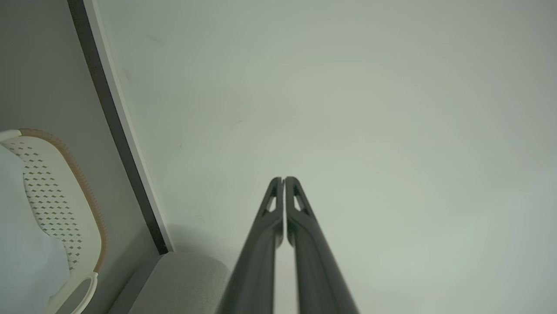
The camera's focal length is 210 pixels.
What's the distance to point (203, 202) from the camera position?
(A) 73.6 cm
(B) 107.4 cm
(A) 73.6 cm
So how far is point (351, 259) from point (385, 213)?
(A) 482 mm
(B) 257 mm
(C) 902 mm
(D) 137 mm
(B) 257 mm
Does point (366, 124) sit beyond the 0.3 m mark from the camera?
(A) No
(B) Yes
(B) Yes
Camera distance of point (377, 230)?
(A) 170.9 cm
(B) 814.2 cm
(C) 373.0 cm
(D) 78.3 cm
(D) 78.3 cm
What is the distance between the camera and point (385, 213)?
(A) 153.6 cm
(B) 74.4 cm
(B) 74.4 cm
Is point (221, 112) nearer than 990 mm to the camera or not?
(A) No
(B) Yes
(B) Yes
